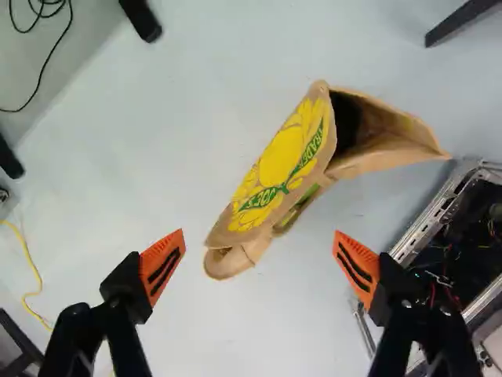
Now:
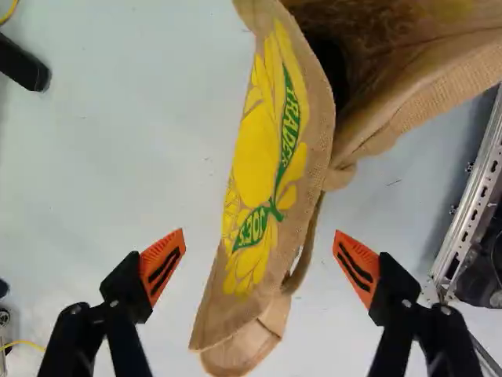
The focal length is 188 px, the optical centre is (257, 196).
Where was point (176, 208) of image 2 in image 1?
[204, 168]
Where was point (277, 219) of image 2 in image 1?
[284, 193]
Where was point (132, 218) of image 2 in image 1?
[167, 162]
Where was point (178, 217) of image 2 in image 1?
[202, 176]
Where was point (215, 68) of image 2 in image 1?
[278, 89]
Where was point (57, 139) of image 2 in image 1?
[142, 80]
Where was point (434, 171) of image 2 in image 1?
[389, 219]
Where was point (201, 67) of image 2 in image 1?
[270, 84]
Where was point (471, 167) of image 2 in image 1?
[411, 225]
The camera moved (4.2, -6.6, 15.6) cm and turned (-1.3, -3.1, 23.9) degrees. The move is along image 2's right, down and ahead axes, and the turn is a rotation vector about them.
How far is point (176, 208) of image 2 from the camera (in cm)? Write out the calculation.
Match in image 1: (204, 168)
Lens distortion: small
Without the rotation = (204, 168) rotated by (1.3, 3.1, -23.9) degrees = (207, 186)
Parallax in x = 207 - 176 = 31 px
Pixels from centre = 207 - 257 = -50 px
Depth = (focal length * move right - pixels from centre * move ahead) / parallax = (188 * 4.2 - (-50) * 15.6) / 31 = (789.6 - (-780)) / 31 = 1569.6 / 31 = 50.6 cm
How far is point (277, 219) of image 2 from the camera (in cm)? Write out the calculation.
Match in image 1: (284, 193)
Lens distortion: small
Without the rotation = (284, 193) rotated by (1.3, 3.1, -23.9) degrees = (290, 176)
Parallax in y = 176 - 219 = -43 px
Pixels from centre = 176 - 196 = -20 px
Depth = (focal length * move down - pixels from centre * move ahead) / parallax = (188 * (-6.6) - (-20) * 15.6) / (-43) = (-1240.8 - (-312)) / (-43) = -928.8 / (-43) = 21.6 cm
